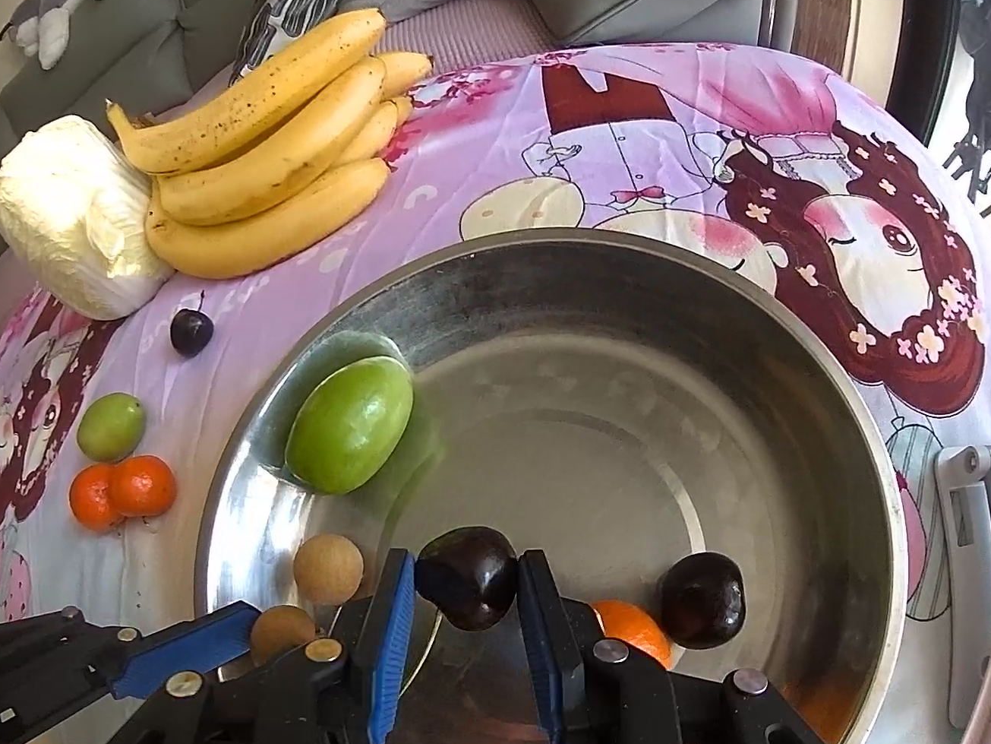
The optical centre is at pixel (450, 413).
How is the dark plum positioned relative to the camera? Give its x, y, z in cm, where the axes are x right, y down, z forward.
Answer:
(0.2, 3.7, 11.4)
